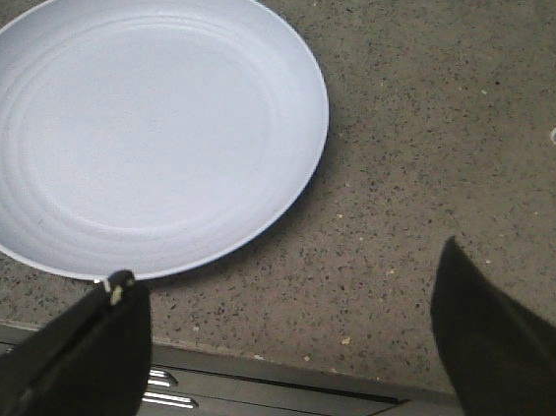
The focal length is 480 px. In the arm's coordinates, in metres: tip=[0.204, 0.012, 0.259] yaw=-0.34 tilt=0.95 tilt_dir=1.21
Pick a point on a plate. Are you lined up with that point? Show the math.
Plate: pixel (147, 113)
Where the gripper would land, going straight down: (280, 400)
Gap right in the picture ≈ -0.088 m
Gap up in the picture ≈ 0.173 m
Picture right, in the arm's axes = (cos(yaw), sin(yaw)) = (cos(-0.34), sin(-0.34)) = (0.943, -0.333)
Picture up, in the arm's axes = (-sin(yaw), cos(yaw)) = (0.333, 0.943)
Move = gap right · picture right + gap up · picture up = -0.088 · (0.943, -0.333) + 0.173 · (0.333, 0.943) = (-0.025, 0.192) m
New position = tip + move = (0.204, 0.012) + (-0.025, 0.192) = (0.179, 0.204) m
Length of the move = √((-0.025)² + 0.192²) = 0.194 m
Lined up (within 0.02 m)? 0.194 ≥ 0.02, so no
